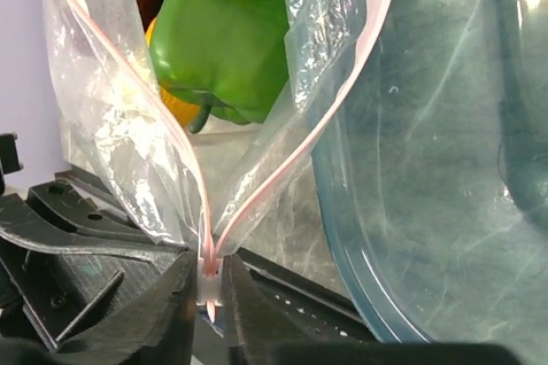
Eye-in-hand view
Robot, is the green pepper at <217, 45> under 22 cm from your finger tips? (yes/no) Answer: Yes.
